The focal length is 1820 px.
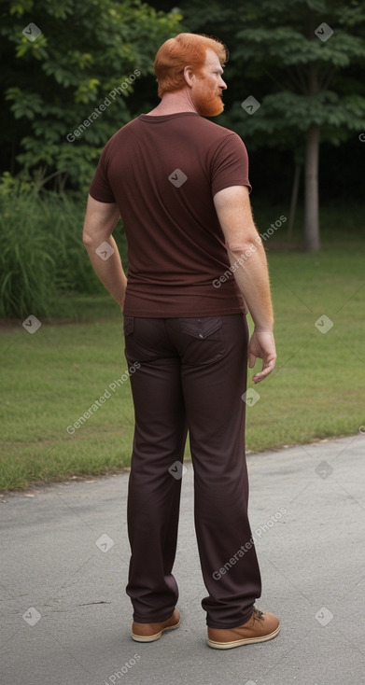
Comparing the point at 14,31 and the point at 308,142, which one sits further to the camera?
the point at 308,142

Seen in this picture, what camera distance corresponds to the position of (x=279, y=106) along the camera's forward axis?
1533 inches

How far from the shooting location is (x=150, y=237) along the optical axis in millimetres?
6362

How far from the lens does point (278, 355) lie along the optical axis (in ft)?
61.9

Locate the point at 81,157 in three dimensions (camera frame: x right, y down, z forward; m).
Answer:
(-1.58, -2.91, 28.54)

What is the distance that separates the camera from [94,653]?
6.43 m

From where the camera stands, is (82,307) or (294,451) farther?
(82,307)

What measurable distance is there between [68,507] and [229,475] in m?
3.30

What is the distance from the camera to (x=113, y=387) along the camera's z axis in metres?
15.9

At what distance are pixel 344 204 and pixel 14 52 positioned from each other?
23.5 meters

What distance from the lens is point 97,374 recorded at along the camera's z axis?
55.4 feet

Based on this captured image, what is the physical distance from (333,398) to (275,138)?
2730 centimetres

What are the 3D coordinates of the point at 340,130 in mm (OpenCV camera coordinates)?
(3622, -4876, 41706)

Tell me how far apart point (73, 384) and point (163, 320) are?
978 cm

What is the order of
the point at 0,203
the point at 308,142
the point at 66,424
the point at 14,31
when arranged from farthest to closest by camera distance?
the point at 308,142 > the point at 14,31 > the point at 0,203 > the point at 66,424

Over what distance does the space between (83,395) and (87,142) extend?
15.1 metres

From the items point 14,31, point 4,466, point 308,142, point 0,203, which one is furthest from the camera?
point 308,142

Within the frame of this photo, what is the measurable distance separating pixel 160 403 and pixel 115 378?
10038 mm

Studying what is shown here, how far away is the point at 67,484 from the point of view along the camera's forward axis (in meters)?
10.5

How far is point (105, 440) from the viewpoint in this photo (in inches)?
495

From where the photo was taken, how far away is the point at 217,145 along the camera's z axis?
19.8 feet

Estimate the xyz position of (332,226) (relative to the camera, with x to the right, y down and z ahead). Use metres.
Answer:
(4.29, -3.31, 51.81)
